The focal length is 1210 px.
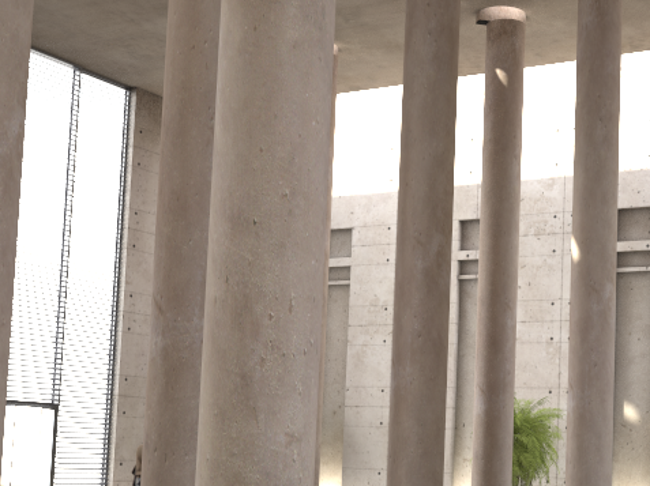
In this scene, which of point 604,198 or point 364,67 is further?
point 364,67

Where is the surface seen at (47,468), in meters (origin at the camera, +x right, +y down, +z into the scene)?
(-6.44, 5.26, 28.25)

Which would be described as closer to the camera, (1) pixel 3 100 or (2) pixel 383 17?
(1) pixel 3 100

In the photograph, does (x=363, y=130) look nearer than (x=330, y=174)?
No

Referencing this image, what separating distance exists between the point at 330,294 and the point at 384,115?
4964 mm

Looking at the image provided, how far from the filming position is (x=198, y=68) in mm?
11841

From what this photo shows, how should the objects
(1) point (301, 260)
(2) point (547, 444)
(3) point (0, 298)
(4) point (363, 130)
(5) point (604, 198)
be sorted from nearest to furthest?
(1) point (301, 260) < (3) point (0, 298) < (5) point (604, 198) < (2) point (547, 444) < (4) point (363, 130)

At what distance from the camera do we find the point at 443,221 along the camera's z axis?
17.1 m

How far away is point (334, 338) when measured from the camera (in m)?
32.1

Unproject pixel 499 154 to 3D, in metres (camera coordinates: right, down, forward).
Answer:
(3.49, -1.77, 24.17)

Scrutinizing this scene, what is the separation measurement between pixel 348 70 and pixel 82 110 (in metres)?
6.63

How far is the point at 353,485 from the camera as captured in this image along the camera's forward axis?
30.8 m

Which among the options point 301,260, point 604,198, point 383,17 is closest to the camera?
point 301,260

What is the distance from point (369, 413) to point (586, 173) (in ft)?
38.4

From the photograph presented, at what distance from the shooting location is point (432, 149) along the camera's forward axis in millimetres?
17179

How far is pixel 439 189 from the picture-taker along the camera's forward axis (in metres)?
17.1

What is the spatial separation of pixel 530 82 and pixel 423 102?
44.1ft

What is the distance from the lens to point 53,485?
28.5 meters

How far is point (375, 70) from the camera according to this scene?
29081mm

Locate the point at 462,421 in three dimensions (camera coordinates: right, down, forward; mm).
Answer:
(3399, 4410, 29527)

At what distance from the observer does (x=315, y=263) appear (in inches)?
323

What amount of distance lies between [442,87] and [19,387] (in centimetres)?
1455

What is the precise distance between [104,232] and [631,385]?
13453mm
